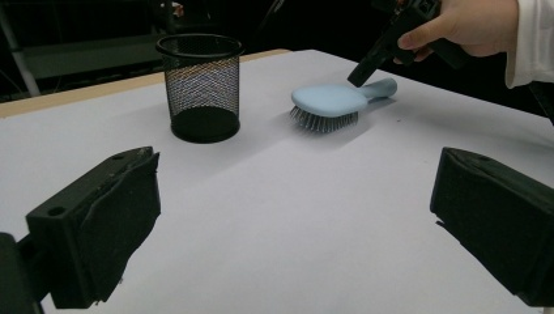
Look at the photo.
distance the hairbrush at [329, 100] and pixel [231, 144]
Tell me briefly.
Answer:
approx 0.134 metres
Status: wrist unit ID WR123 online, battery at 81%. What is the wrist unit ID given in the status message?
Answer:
WR123
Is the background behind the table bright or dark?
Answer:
The background behind the table is mostly dark.
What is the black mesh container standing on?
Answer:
A white table surface
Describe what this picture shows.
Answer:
A light blue hairbrush and a black mesh cup sit on a white table, with black gripper jaws in the foreground and a hand holding a black tool near the brush.
